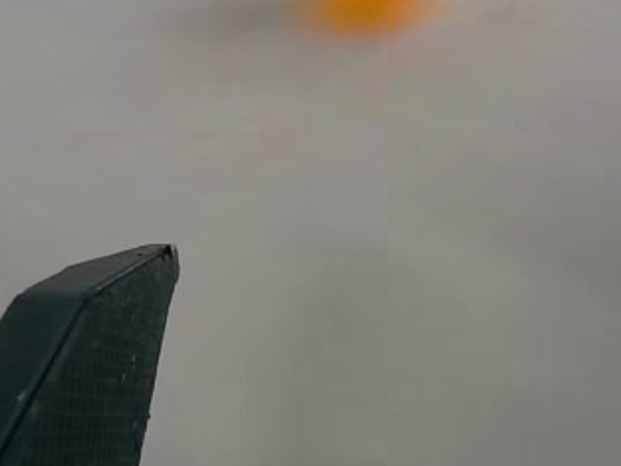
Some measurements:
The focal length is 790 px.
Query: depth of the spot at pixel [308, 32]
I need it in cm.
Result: 24.1
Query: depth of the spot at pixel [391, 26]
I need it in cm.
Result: 23.7
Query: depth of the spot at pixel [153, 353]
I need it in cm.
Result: 9.4
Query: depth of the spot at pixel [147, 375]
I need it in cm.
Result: 9.2
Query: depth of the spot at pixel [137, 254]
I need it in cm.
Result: 9.7
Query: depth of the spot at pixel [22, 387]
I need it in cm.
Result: 6.7
